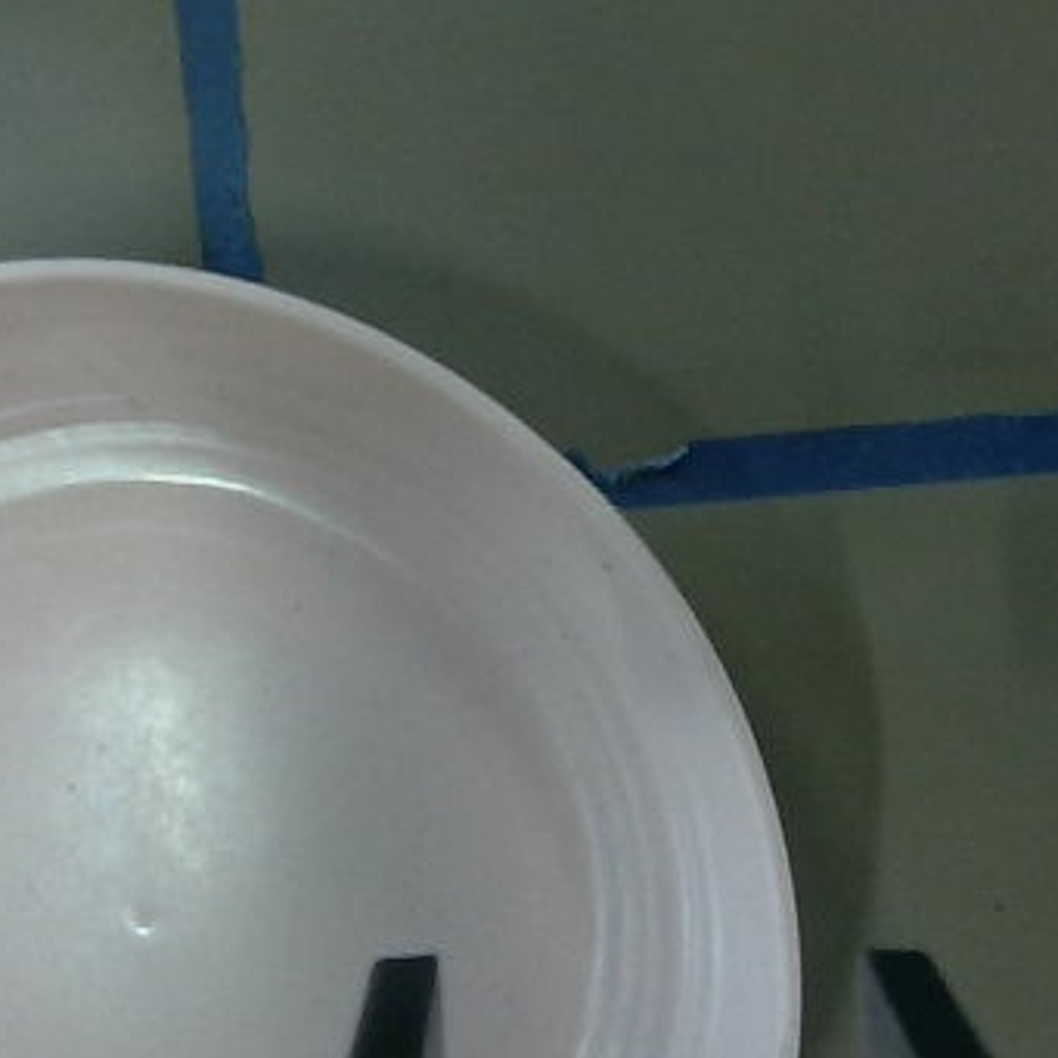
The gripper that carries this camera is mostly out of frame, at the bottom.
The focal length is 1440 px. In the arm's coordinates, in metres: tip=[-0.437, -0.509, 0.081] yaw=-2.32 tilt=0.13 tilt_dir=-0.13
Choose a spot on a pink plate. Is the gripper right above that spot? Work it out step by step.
Pink plate: pixel (76, 656)
Where the gripper would land: (651, 875)
Gap right in the image ≈ -0.096 m
Gap up in the image ≈ 0.035 m
Image right, in the arm's axes = (cos(yaw), sin(yaw)) = (cos(-2.32), sin(-2.32)) = (-0.681, -0.732)
Image up, in the arm's axes = (-sin(yaw), cos(yaw)) = (0.732, -0.681)
Move = gap right × image right + gap up × image up = -0.096 × (-0.681, -0.732) + 0.035 × (0.732, -0.681) = (0.091, 0.046) m
Target = tip + move = (-0.437, -0.509) + (0.091, 0.046) = (-0.346, -0.463) m
Distance to move = √(0.091² + 0.046²) = 0.102 m
Lined up (within 0.02 m)? 0.102 ≥ 0.02, so no
